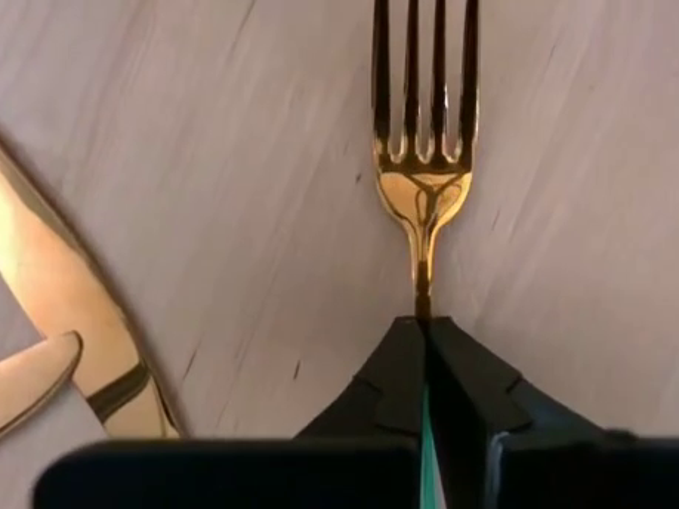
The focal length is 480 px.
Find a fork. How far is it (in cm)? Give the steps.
Pixel: (423, 172)
Opposite edges: (375, 159), (472, 159)
Size in the image = 472 - 375 = 97 px
Physical size: about 2.2 cm
Distance = focal length * physical size / size in the image = 480 * 2.2 / 97 = 10.9 cm
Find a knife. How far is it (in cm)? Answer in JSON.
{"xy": [48, 268], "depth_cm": 11.0}
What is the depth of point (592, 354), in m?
0.11
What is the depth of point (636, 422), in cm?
11.2
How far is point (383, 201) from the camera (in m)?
0.11
